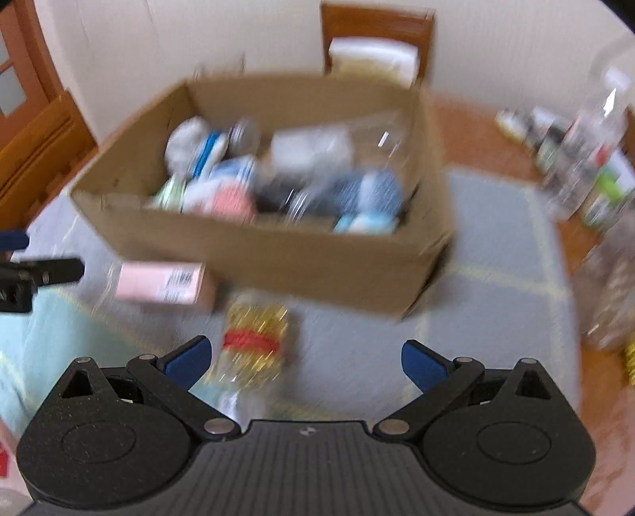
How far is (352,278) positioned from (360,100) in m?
0.21

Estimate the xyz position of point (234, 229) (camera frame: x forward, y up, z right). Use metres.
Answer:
(0.158, 0.024, -0.041)

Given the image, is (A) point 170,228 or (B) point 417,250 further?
(A) point 170,228

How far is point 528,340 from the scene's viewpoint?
201 mm

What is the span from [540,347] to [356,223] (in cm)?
20.1

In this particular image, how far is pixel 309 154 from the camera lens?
0.27 meters

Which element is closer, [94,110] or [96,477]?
[96,477]

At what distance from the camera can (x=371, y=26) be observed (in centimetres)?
69.7

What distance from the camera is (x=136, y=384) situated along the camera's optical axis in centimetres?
7.3

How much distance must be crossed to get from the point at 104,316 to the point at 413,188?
31.6 cm

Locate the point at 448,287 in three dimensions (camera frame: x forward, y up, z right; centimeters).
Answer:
(23.6, -1.3, 12.2)

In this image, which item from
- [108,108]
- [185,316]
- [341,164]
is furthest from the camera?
[108,108]

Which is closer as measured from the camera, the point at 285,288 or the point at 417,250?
the point at 417,250

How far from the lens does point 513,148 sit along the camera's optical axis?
0.37 metres

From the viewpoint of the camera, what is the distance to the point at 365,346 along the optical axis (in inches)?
8.39

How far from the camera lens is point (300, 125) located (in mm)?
318

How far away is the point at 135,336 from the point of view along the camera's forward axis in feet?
0.73

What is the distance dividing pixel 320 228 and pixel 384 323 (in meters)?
0.11

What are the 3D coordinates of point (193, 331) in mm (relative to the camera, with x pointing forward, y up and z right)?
(226, -48, -94)

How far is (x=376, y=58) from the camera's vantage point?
1.076 feet

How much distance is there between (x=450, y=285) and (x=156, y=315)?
0.26m

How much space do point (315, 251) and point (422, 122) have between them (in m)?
0.16

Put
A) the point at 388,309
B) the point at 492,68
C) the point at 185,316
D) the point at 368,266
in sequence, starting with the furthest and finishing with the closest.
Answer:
the point at 492,68 → the point at 185,316 → the point at 388,309 → the point at 368,266
